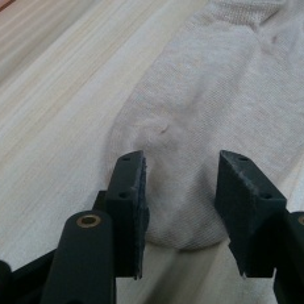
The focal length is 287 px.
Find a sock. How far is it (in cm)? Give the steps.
Position in the image: (233, 119)
Endpoints: (162, 54), (302, 152)
Apparent size = √((302 - 162)² + (152 - 54)²) = 171 px
Real size ≈ 8.3 cm
Depth = focal length × real size / apparent size = 287 × 8.3 / 171 = 13.9 cm
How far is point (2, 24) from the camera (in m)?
0.16
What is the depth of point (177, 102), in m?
0.13
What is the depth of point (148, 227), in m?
0.11
